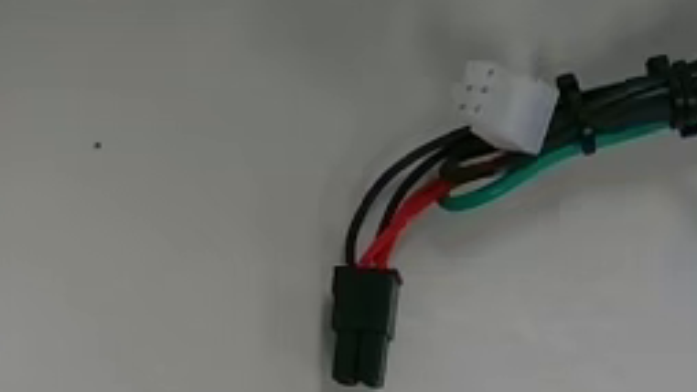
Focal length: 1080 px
(1) The white connector is the destination. Which way should the small black plug be pushed: left or right?
[1] right
[2] left
Solution: [1]
(2) When the small black plug is moved to the white connector, is the motion up or down in the image?
[1] up
[2] down
Solution: [1]
(3) Is the width of the small black plug shorter than 3 centimeters?
[1] Yes
[2] No
Solution: [1]
(4) width of the white connector less than 3 centimeters?
[1] Yes
[2] No
Solution: [1]
